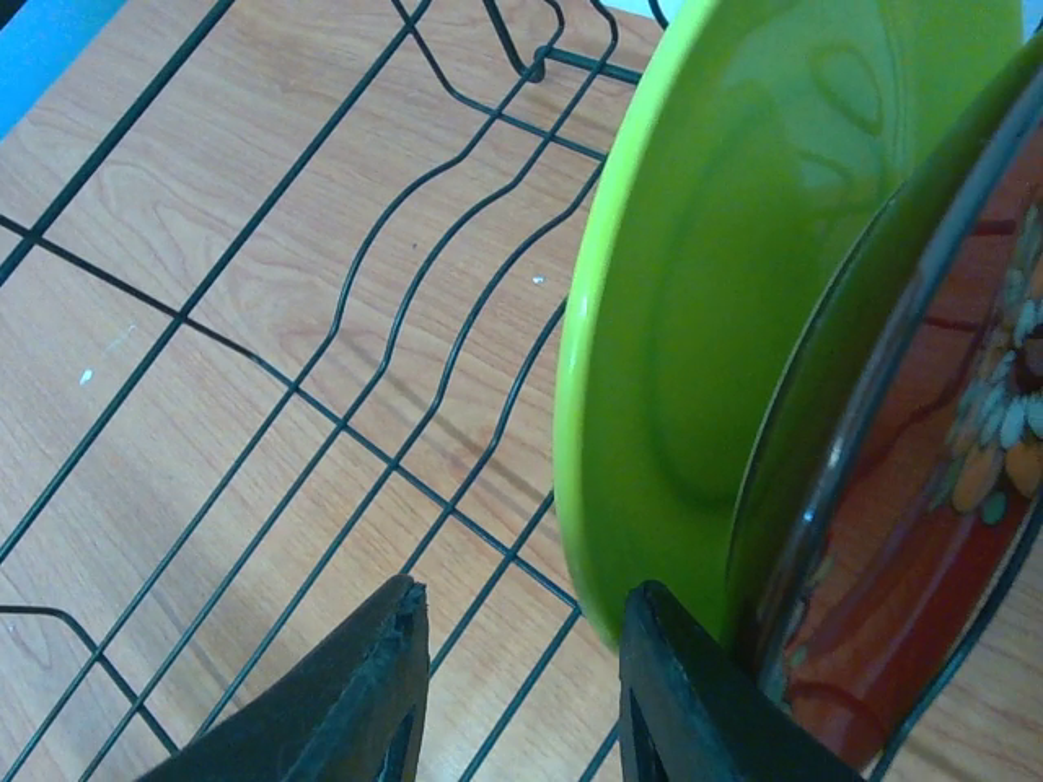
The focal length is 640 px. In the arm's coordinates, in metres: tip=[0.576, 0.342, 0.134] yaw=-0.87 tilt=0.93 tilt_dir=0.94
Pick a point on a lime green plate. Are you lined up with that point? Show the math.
Lime green plate: at (768, 263)
Where the gripper would land if lowered straight down: (642, 633)
Error right in the image ≈ 0.042 m
Error up in the image ≈ 0.055 m
Image right, in the arm's axes = (cos(yaw), sin(yaw)) = (cos(-0.87), sin(-0.87)) = (0.645, -0.764)
Image up, in the arm's axes = (-sin(yaw), cos(yaw)) = (0.764, 0.645)
Move = error right * image right + error up * image up = 0.042 * (0.645, -0.764) + 0.055 * (0.764, 0.645) = (0.069, 0.003) m
New position = tip + move = (0.576, 0.342) + (0.069, 0.003) = (0.645, 0.345) m
Length of the move = sqrt(0.069^2 + 0.003^2) = 0.069 m
Lined up (within 0.02 m)? 0.069 >= 0.02, so no
